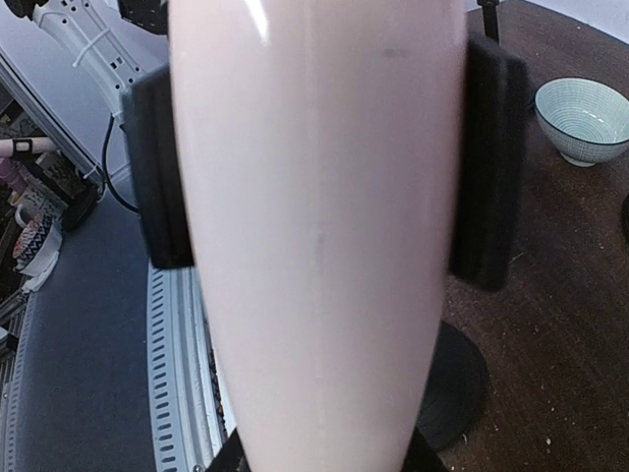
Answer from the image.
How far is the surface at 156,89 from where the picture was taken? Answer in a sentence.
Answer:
The estimated depth of the surface at 156,89 from the camera is 42 mm.
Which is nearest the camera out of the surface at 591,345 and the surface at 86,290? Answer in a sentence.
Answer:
Comparing how far the surface at 591,345 and the surface at 86,290 are from the camera, the nearer is the surface at 591,345.
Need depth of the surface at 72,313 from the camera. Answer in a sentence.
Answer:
The camera is separated from the surface at 72,313 by 435 mm.
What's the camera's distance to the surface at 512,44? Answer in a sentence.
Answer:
The depth at the surface at 512,44 is 437 mm.
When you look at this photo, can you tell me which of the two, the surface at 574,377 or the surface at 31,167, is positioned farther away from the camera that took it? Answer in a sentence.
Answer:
Between the surface at 574,377 and the surface at 31,167, the more distant from the lens is the surface at 31,167.
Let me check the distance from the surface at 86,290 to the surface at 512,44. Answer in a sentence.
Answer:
Measured point to point, the surface at 86,290 and the surface at 512,44 are 785 mm apart.
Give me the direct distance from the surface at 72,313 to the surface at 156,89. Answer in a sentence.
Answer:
As the crow flies, the surface at 72,313 to the surface at 156,89 is 546 mm.
